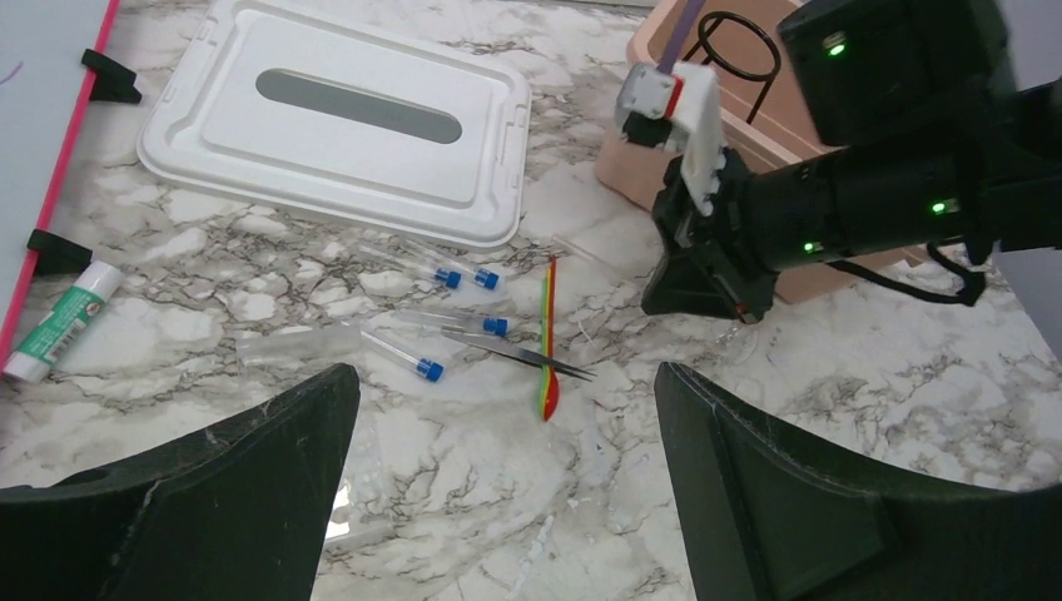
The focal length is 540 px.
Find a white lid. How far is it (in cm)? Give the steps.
Position in the image: (332, 119)
Edges: (169, 80), (524, 159)
Apparent size = √((524 - 169)² + (159 - 80)²) = 364 px
True size ≈ 29.0 cm
Distance = focal length · true size / apparent size = 540 · 29.0 / 364 = 43.0 cm
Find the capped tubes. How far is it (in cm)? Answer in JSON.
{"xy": [426, 364], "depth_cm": 39.0}
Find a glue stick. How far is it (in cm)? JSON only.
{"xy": [56, 332], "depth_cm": 32.1}
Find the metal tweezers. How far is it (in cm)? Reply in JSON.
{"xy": [520, 357], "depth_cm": 41.9}
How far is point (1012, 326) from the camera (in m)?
0.616
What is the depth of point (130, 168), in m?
0.396
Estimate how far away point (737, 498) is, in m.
0.095
